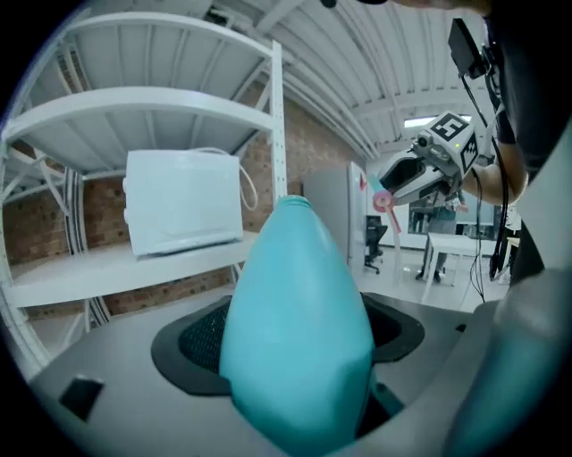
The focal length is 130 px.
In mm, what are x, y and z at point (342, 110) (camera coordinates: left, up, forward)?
(-714, 1649, 1463)

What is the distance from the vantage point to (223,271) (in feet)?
3.162

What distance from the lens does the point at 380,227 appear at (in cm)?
169.8

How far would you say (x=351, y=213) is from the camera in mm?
1146

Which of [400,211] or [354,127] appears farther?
[400,211]

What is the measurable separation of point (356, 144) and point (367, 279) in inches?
105.00

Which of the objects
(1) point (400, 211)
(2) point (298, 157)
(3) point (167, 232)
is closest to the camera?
(3) point (167, 232)

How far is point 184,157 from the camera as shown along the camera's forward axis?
26.4 cm

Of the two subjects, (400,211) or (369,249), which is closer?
(369,249)

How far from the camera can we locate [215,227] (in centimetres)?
34.1

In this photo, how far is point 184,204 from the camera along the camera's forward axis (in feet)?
0.922

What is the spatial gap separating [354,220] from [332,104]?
1.619 meters

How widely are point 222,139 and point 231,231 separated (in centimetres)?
43.7

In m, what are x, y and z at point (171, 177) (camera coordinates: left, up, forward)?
(0.286, 0.123, 0.250)

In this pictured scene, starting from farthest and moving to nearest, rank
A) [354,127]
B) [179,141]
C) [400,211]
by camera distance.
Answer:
[400,211] > [354,127] > [179,141]

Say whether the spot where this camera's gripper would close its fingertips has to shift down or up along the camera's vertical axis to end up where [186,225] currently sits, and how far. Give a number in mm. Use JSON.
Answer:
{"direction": "up", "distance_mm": 61}

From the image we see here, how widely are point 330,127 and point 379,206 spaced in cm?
251.8

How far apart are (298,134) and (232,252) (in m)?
1.688

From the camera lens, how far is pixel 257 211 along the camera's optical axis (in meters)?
1.185

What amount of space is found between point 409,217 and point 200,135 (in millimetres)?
4338

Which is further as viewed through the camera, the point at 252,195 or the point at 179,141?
the point at 252,195

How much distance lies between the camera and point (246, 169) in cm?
107.1

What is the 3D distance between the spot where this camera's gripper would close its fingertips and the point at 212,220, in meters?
0.323

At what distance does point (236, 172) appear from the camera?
0.368m

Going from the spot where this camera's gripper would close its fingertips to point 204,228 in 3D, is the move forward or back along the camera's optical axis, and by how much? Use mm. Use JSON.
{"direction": "forward", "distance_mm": 210}

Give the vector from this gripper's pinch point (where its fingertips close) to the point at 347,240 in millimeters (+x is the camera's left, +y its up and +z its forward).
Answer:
(-506, -58, 1085)

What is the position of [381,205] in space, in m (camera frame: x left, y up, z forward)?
(-0.143, 0.036, 0.191)
